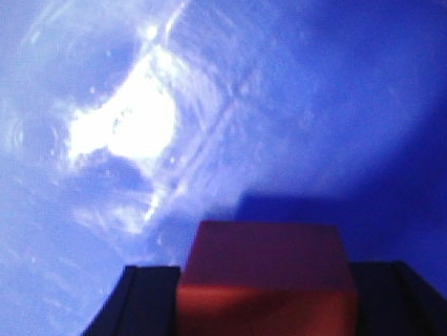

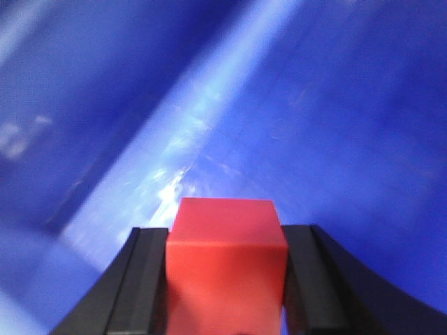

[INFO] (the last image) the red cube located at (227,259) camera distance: 9.7 cm
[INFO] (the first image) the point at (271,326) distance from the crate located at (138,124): 9.0 cm
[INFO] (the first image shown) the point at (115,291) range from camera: 10.3 cm
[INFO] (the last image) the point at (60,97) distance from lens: 30.1 cm
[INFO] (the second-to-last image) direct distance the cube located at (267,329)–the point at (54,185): 10.2 cm
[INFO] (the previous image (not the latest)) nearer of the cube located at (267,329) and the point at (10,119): the cube located at (267,329)
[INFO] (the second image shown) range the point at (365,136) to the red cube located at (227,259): 30.7 cm
